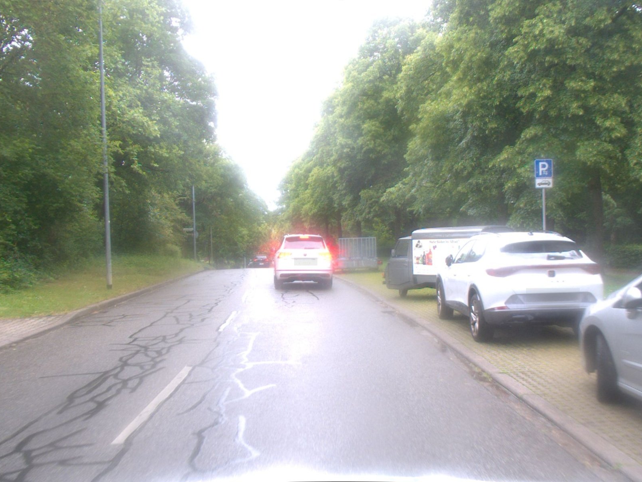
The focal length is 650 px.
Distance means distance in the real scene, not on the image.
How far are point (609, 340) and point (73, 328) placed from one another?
34.2 feet

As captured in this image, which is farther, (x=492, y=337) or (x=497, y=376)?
(x=492, y=337)

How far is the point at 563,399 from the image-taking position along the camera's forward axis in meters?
6.02

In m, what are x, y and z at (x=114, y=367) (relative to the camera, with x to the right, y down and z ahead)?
(-2.58, 1.51, 8.22)

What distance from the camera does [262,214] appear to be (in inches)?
2892

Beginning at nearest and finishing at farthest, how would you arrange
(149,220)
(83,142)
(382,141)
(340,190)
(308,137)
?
(83,142)
(149,220)
(382,141)
(340,190)
(308,137)

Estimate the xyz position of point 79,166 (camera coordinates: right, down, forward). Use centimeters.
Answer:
(-766, -224, 2073)

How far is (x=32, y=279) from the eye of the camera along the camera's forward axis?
17672 mm

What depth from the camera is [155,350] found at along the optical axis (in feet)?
30.1

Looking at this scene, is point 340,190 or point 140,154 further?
point 340,190

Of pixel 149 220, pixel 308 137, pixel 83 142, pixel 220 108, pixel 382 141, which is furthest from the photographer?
pixel 308 137

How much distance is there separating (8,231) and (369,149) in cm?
2591

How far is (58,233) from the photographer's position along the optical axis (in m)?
22.2

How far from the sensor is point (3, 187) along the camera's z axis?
17.0m

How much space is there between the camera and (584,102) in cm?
1591

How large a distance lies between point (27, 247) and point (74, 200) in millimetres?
2081

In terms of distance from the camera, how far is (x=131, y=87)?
95.5ft

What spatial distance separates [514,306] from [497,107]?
33.0 ft

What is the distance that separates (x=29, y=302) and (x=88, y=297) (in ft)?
6.15

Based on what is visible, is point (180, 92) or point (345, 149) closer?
point (180, 92)

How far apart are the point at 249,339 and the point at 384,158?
105 ft

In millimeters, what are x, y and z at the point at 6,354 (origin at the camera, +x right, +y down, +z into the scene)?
(-4784, 1644, 10011)

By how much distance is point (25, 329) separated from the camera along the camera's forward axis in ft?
40.6
